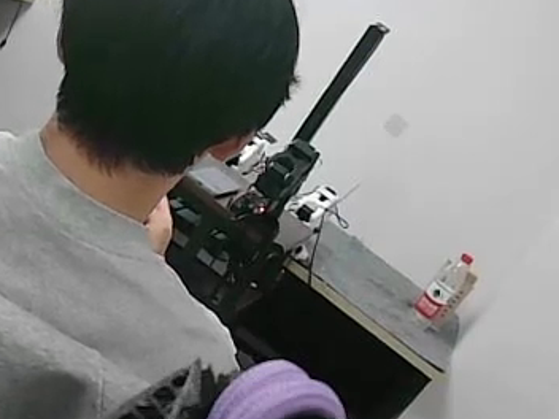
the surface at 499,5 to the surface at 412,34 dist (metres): 0.26
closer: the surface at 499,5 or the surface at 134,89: surface at 134,89
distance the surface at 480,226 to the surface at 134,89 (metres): 1.81
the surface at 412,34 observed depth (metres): 2.23
